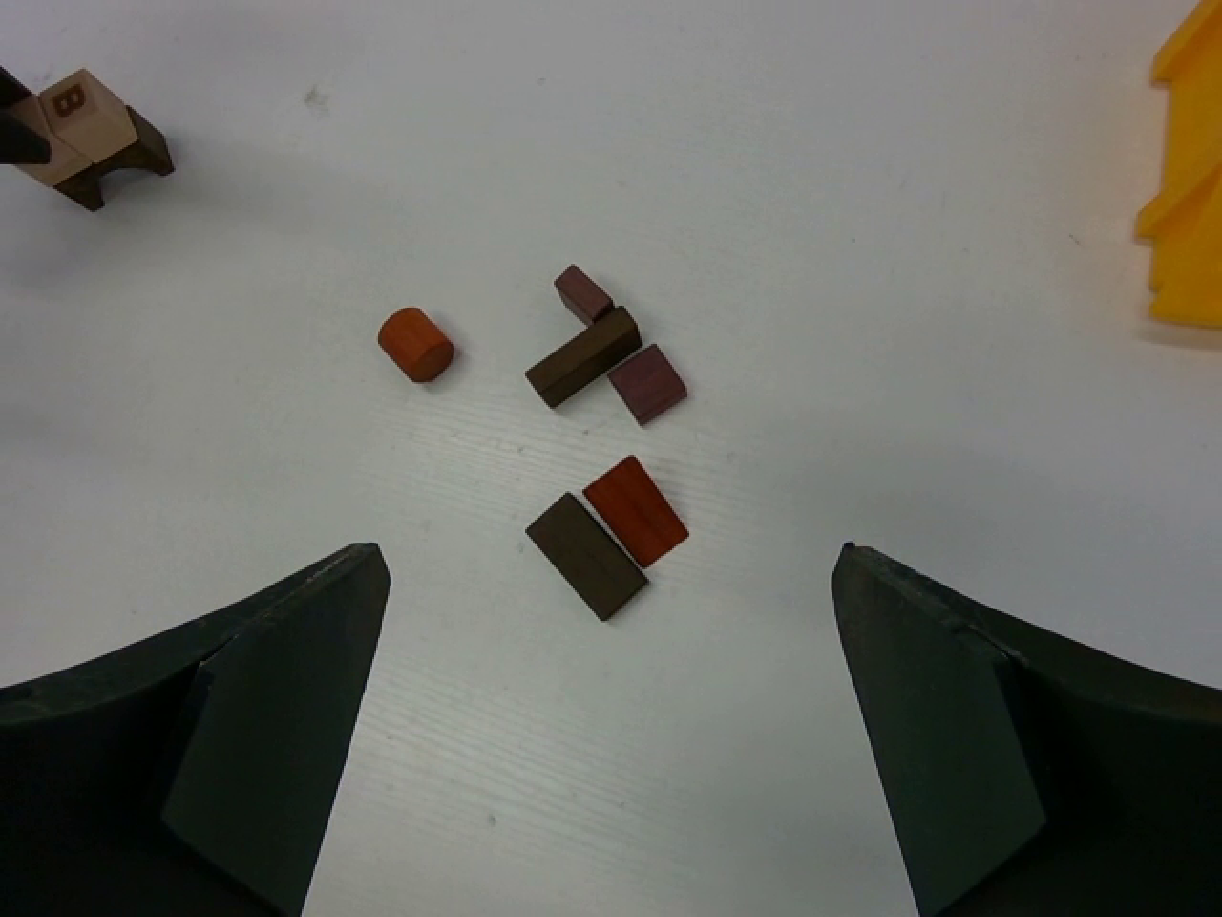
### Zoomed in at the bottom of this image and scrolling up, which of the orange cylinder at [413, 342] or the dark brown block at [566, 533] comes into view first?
The dark brown block.

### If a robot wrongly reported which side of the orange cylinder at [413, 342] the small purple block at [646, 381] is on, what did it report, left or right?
Left.

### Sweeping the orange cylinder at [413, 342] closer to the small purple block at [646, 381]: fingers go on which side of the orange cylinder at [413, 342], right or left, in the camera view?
Left.

